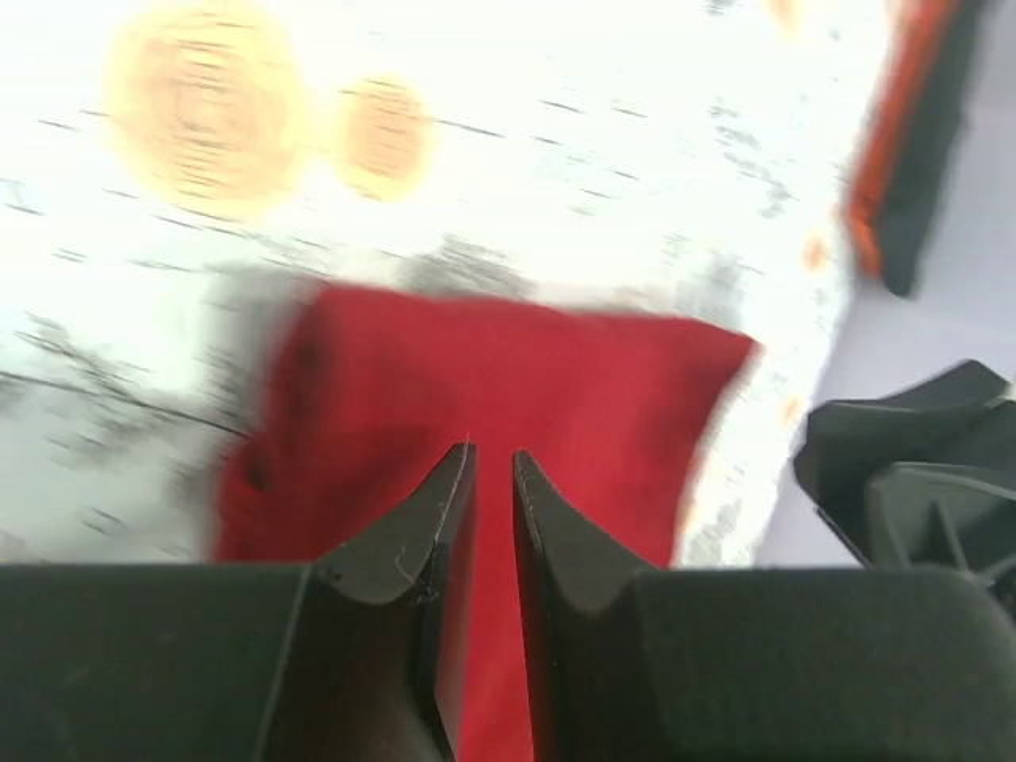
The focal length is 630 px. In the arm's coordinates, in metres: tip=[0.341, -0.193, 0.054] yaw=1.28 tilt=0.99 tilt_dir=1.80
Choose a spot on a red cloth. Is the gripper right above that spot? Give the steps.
Red cloth: at (386, 377)
Going straight down, the gripper lands at: (403, 426)
Offset right in the picture ~ -0.003 m
Offset up in the picture ~ 0.016 m
Picture right, in the arm's axes = (cos(yaw), sin(yaw)) = (cos(1.28), sin(1.28)) = (0.287, 0.958)
Picture up, in the arm's axes = (-sin(yaw), cos(yaw)) = (-0.958, 0.287)
Move = offset right * picture right + offset up * picture up = -0.003 * (0.287, 0.958) + 0.016 * (-0.958, 0.287) = (-0.016, 0.002) m
Goal = tip + move = (0.341, -0.193) + (-0.016, 0.002) = (0.325, -0.191) m
Length of the move = sqrt((-0.016)**2 + 0.002**2) = 0.016 m
Lined up (within 0.02 m)? 0.016 < 0.02, so yes
